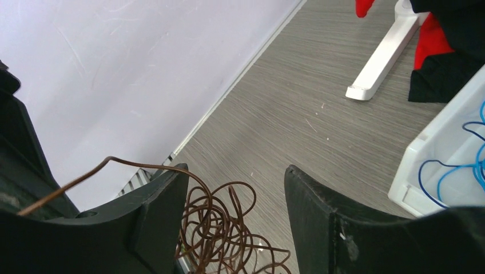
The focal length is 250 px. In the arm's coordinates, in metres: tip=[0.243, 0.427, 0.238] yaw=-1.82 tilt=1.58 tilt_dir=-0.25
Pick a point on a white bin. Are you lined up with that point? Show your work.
White bin: at (443, 142)
Going straight down, the gripper lands at: (341, 254)
Error right in the picture ≈ 0.136 m
Error up in the picture ≈ 0.071 m
Picture right, in the arm's axes = (cos(yaw), sin(yaw)) = (cos(-1.82), sin(-1.82)) = (-0.247, -0.969)
Picture up, in the arm's axes = (-sin(yaw), cos(yaw)) = (0.969, -0.247)
Move = error right × picture right + error up × picture up = 0.136 × (-0.247, -0.969) + 0.071 × (0.969, -0.247) = (0.035, -0.149) m
Goal = tip + move = (0.243, 0.427) + (0.035, -0.149) = (0.278, 0.278) m
Distance to move = √(0.035² + (-0.149)²) = 0.153 m
Lined up (within 0.02 m)? 0.153 ≥ 0.02, so no
